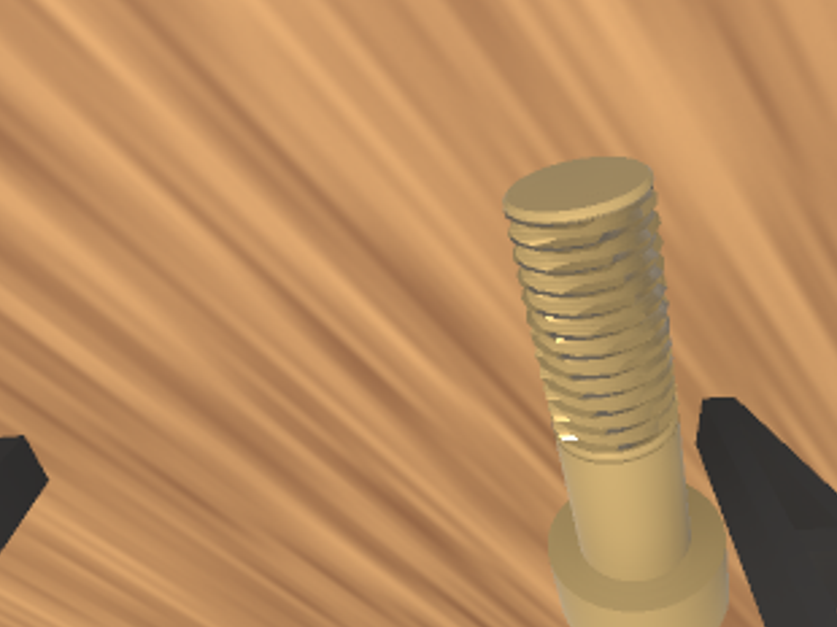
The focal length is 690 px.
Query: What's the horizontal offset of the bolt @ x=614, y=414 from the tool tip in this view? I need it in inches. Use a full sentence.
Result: The horizontal offset in the image from the tool tip to the bolt @ x=614, y=414 is 1.2 inches right.
